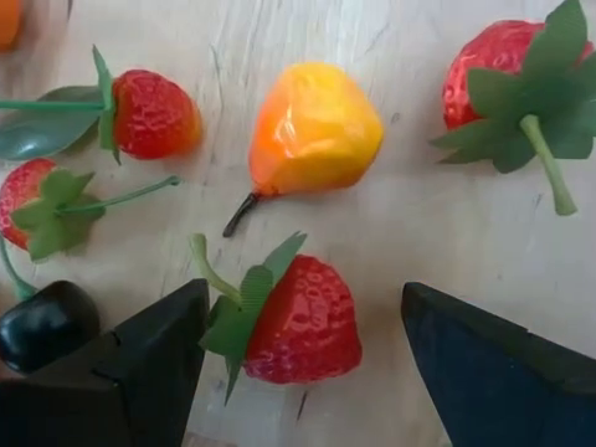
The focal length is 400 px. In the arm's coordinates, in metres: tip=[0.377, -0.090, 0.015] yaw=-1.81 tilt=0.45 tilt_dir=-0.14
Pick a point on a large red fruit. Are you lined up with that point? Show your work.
Large red fruit: pixel (304, 345)
Going straight down, the gripper lands at: (307, 297)
Offset right in the image ≈ -0.001 m
Offset up in the image ≈ -0.008 m
Image right, in the arm's axes = (cos(yaw), sin(yaw)) = (cos(-1.81), sin(-1.81)) = (-0.237, -0.972)
Image up, in the arm's axes = (-sin(yaw), cos(yaw)) = (0.972, -0.237)
Move = offset right × image right + offset up × image up = -0.001 × (-0.237, -0.972) + (-0.008) × (0.972, -0.237) = (-0.008, 0.003) m
Target = tip + move = (0.377, -0.090) + (-0.008, 0.003) = (0.369, -0.087) m
Distance to move = √((-0.008)² + 0.003²) = 0.009 m
Lined up (within 0.02 m)? 0.009 < 0.02, so yes
